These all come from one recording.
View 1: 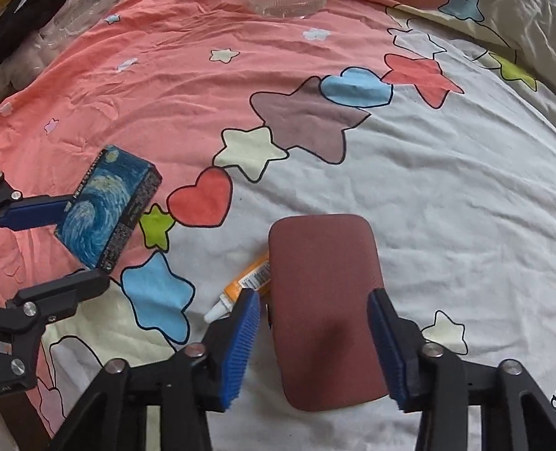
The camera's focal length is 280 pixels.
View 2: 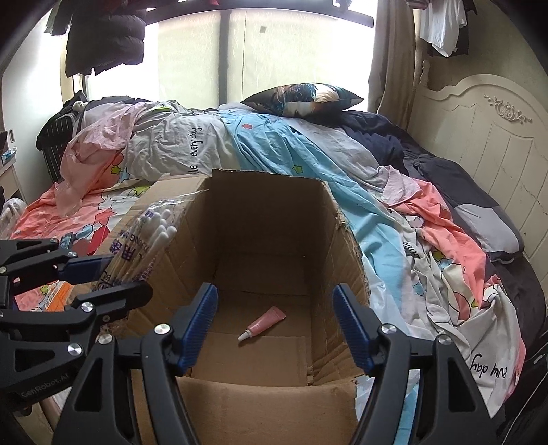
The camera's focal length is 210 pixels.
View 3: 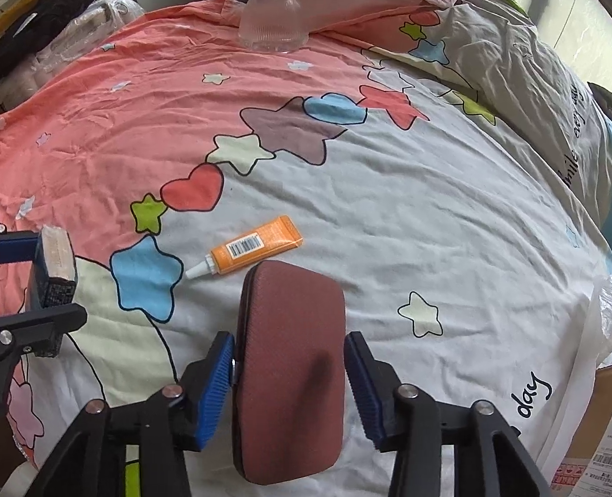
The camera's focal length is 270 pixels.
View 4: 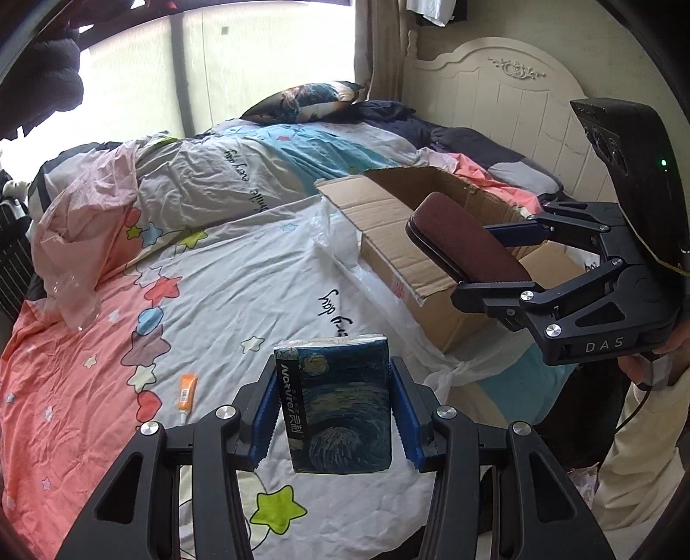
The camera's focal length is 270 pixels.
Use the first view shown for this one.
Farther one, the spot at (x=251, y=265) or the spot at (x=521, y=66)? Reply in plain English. the spot at (x=521, y=66)
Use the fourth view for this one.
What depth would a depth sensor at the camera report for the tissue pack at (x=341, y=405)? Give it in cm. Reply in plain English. Approximately 9.6 cm.
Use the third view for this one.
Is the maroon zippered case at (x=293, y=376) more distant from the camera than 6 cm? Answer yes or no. Yes
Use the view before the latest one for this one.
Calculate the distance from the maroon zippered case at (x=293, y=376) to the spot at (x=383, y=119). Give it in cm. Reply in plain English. I get 24.1 cm.
